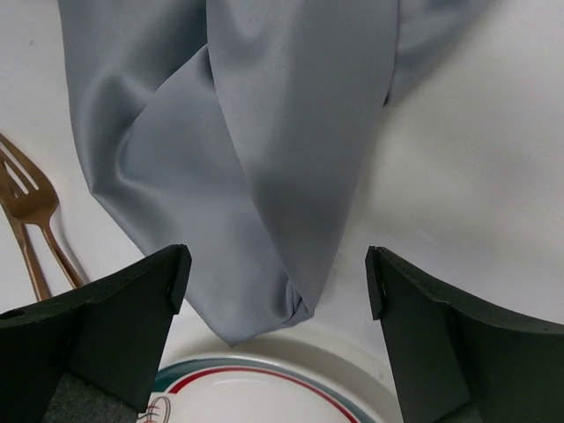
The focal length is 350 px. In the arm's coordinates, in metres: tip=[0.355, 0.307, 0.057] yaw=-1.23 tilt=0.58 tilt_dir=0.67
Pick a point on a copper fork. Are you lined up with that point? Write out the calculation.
Copper fork: pixel (32, 206)
Spot straight below the gripper: (282, 243)
Gap right in the image: about -0.164 m
Gap up in the image: about 0.000 m
Image right, in the arm's axes = (cos(yaw), sin(yaw)) = (cos(-1.23), sin(-1.23)) = (0.334, -0.942)
Image up, in the arm's axes = (-sin(yaw), cos(yaw)) = (0.942, 0.334)
Move = gap right * image right + gap up * image up = -0.164 * (0.334, -0.942) + 0.000 * (0.942, 0.334) = (-0.055, 0.154) m
Target = tip + move = (0.355, 0.307) + (-0.055, 0.154) = (0.300, 0.461) m
Length of the move = sqrt((-0.055)^2 + 0.154^2) = 0.164 m
Lined up (within 0.02 m)? 0.164 >= 0.02, so no
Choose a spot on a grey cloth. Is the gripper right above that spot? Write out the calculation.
Grey cloth: pixel (224, 115)
Spot straight below the gripper: (282, 243)
Gap right in the image: about -0.023 m
Gap up in the image: about 0.057 m
Image right, in the arm's axes = (cos(yaw), sin(yaw)) = (cos(-1.23), sin(-1.23)) = (0.334, -0.942)
Image up, in the arm's axes = (-sin(yaw), cos(yaw)) = (0.942, 0.334)
Move = gap right * image right + gap up * image up = -0.023 * (0.334, -0.942) + 0.057 * (0.942, 0.334) = (0.046, 0.041) m
Target = tip + move = (0.355, 0.307) + (0.046, 0.041) = (0.401, 0.348) m
Length of the move = sqrt(0.046^2 + 0.041^2) = 0.062 m
Lined up (within 0.02 m)? 0.062 >= 0.02, so no
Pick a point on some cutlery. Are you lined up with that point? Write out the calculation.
Cutlery: pixel (41, 291)
Spot straight below the gripper: (282, 243)
Gap right in the image: about -0.182 m
Gap up in the image: about -0.066 m
Image right, in the arm's axes = (cos(yaw), sin(yaw)) = (cos(-1.23), sin(-1.23)) = (0.334, -0.942)
Image up, in the arm's axes = (-sin(yaw), cos(yaw)) = (0.942, 0.334)
Move = gap right * image right + gap up * image up = -0.182 * (0.334, -0.942) + (-0.066) * (0.942, 0.334) = (-0.123, 0.149) m
Target = tip + move = (0.355, 0.307) + (-0.123, 0.149) = (0.232, 0.456) m
Length of the move = sqrt((-0.123)^2 + 0.149^2) = 0.193 m
Lined up (within 0.02 m)? 0.193 >= 0.02, so no
